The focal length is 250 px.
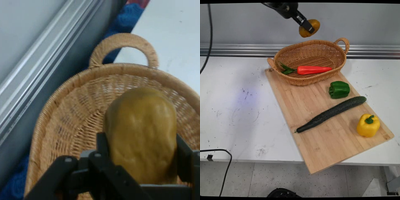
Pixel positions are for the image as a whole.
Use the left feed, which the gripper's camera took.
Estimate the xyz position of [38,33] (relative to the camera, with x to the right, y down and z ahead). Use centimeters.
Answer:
(-14.3, -15.5, 58.2)

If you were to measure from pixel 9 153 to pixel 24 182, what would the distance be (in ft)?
0.245

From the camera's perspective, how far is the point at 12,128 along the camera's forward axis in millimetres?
556

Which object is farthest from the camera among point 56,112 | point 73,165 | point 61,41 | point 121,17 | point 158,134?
point 121,17

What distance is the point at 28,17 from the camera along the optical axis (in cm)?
54.6

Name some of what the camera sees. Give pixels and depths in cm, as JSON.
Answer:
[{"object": "basket", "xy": [66, 121], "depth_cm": 40.5}, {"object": "potato", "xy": [142, 133], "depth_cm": 15.3}]

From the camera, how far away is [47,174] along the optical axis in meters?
0.117

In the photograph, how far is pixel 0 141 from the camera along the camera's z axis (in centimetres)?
53.2

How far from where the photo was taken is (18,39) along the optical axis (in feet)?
1.768

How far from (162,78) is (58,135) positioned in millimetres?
185

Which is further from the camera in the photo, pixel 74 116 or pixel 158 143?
pixel 74 116

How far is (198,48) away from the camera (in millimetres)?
522

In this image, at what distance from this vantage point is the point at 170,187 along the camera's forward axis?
0.114 meters

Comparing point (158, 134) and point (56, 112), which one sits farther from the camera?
point (56, 112)

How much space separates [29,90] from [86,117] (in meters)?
0.187

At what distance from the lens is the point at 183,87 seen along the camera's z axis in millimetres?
384

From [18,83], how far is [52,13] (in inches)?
7.58

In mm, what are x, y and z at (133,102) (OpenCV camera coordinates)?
(21, 1, 157)
